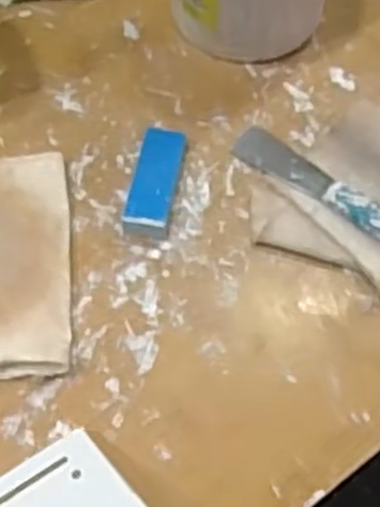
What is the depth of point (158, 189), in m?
0.491
